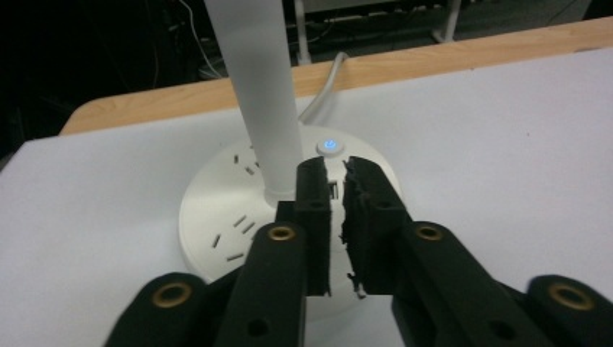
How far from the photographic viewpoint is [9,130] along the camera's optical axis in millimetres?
909

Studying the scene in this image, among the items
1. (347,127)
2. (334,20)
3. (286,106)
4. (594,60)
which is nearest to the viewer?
(286,106)

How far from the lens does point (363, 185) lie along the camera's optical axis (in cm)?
8.8

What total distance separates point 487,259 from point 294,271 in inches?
5.46

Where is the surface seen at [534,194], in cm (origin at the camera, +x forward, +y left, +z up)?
(18.4, -13.5, -1.2)

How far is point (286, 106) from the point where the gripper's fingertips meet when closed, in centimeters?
3.8

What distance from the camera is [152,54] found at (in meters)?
1.257

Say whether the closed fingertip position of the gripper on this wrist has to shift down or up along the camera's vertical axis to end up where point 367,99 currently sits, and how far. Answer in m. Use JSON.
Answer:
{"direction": "up", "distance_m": 0.072}

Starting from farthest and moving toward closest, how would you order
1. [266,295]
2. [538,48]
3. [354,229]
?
[538,48] > [354,229] > [266,295]

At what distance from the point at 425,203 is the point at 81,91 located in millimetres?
1278

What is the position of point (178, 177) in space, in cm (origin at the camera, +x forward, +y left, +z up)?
(22.4, 9.2, -0.2)

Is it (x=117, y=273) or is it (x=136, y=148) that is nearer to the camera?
(x=117, y=273)

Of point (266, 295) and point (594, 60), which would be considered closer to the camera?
point (266, 295)

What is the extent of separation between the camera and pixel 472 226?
17.4 centimetres

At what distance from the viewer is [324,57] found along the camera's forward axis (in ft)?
5.308

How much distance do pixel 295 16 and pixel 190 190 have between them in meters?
1.596

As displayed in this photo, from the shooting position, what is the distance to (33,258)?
0.187 meters

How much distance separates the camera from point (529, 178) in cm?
19.2

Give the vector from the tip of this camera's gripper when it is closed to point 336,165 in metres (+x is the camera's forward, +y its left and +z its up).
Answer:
(0.061, -0.007, 0.012)

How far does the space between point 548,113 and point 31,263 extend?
14.23 inches

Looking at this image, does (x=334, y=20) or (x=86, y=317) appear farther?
(x=334, y=20)

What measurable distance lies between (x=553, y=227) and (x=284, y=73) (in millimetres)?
165

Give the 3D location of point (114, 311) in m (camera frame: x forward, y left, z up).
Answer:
(0.159, 0.098, -0.070)

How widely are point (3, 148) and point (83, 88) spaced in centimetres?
31.2

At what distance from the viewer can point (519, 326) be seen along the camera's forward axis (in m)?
0.048

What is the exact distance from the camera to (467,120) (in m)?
0.236

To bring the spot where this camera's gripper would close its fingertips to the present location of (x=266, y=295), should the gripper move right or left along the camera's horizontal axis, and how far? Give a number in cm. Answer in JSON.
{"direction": "left", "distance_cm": 1.7}
